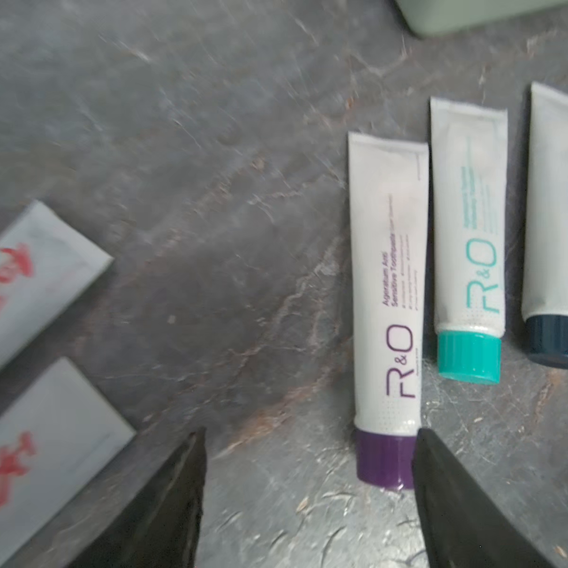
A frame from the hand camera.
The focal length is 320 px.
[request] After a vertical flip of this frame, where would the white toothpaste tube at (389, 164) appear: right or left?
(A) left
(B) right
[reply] B
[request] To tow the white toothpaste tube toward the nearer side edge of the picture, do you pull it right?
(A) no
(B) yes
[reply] B
